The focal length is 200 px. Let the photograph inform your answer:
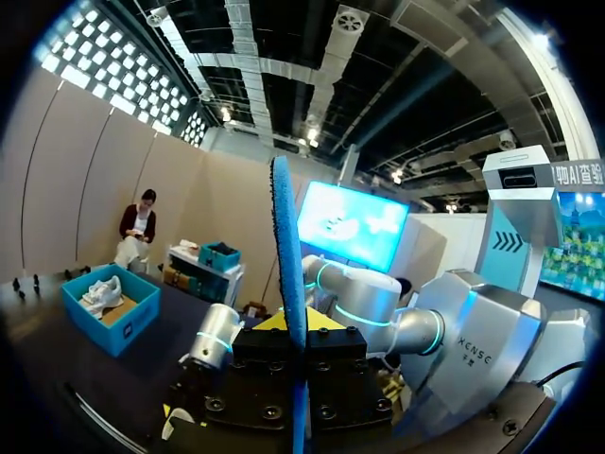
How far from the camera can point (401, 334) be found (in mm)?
352

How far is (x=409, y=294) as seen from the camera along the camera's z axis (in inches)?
90.75

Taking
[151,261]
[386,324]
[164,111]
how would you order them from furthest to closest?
1. [164,111]
2. [151,261]
3. [386,324]

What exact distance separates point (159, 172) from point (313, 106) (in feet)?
13.501

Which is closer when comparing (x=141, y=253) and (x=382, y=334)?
(x=382, y=334)

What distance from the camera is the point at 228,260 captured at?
174.4 cm

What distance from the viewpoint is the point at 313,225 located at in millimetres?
2051

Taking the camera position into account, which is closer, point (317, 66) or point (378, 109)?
point (317, 66)

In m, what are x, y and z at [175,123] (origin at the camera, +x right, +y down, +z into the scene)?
(-4.063, -3.507, 4.835)

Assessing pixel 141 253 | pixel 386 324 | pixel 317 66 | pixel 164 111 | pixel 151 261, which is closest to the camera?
pixel 386 324

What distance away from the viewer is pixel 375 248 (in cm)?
172.8

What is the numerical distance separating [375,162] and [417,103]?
3262 mm

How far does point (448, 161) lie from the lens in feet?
14.225

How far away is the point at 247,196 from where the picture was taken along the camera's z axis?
2.412 meters

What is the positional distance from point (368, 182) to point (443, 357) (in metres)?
7.570

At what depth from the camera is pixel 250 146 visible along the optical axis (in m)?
7.174

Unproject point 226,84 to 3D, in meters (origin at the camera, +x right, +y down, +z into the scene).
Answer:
(-2.222, -4.393, 4.477)

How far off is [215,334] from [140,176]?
2.355m

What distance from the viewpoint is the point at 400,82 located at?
117.60 inches

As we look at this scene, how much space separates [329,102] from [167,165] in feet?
13.005

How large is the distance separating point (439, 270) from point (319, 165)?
593.6 cm

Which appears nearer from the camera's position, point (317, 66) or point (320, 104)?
point (317, 66)

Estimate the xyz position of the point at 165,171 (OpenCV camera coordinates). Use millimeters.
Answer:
(-1747, -778, 2078)
